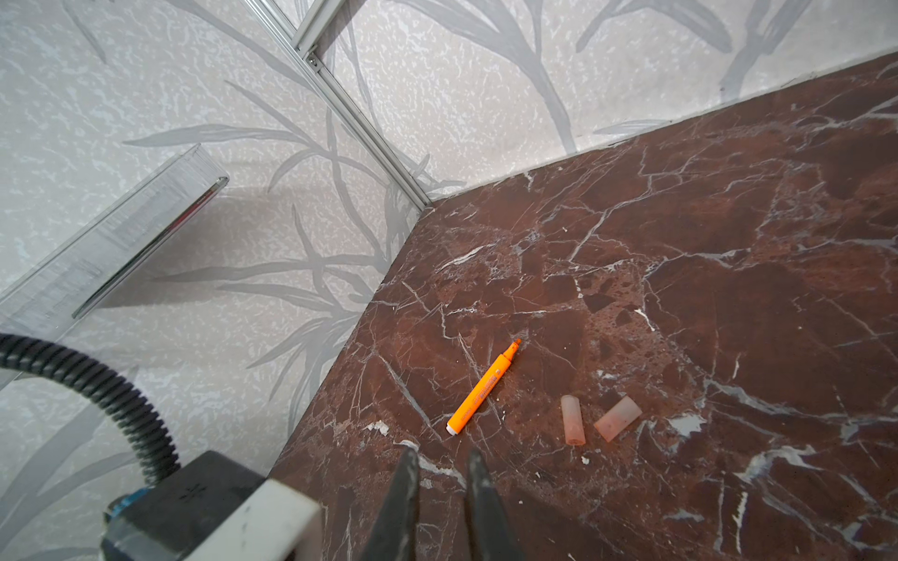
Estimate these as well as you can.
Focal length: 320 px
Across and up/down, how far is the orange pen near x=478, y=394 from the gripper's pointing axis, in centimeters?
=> 4.9 cm to the right, 17.1 cm down
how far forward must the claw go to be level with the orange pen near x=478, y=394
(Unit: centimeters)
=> 19.7 cm
